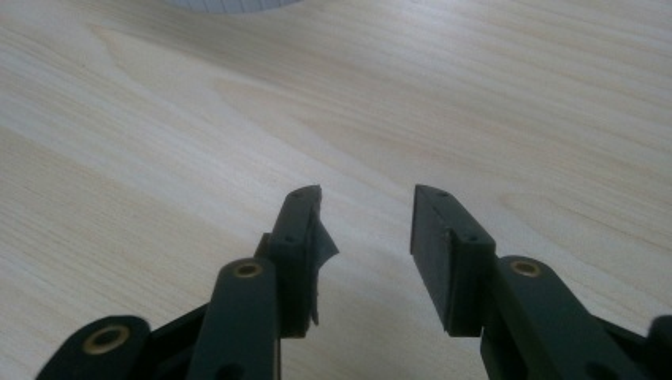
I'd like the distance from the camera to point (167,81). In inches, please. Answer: 6.9 in.
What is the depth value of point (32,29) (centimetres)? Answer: 19.0 cm.
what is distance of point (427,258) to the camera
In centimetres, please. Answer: 9.0 cm.
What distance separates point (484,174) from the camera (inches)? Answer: 6.1 in.
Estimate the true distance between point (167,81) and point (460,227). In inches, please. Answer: 6.4 in.
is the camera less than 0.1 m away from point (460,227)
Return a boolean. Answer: True
